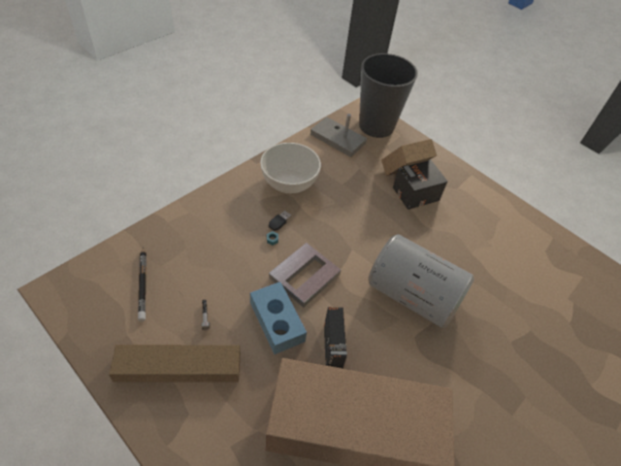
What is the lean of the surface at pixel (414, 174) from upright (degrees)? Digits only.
90
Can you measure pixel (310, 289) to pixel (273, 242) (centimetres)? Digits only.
9.1
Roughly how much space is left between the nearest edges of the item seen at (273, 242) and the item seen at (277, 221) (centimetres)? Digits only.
0.6
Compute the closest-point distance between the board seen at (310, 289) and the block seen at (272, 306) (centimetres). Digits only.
0.5
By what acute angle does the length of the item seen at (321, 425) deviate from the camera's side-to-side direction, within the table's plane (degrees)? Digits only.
9
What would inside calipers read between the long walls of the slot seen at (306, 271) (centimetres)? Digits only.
2.0
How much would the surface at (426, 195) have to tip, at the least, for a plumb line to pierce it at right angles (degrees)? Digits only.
90
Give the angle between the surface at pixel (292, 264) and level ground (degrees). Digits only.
1
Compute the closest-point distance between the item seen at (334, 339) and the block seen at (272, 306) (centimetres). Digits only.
2.3
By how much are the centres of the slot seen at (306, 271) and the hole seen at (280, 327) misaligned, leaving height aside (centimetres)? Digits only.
9.3
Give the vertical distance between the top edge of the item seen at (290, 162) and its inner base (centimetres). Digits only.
3.7
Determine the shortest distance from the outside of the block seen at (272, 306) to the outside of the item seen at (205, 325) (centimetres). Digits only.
5.2
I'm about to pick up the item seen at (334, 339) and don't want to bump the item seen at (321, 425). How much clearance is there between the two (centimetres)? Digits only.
1.5
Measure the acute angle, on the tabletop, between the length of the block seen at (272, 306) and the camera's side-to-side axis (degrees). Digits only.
64
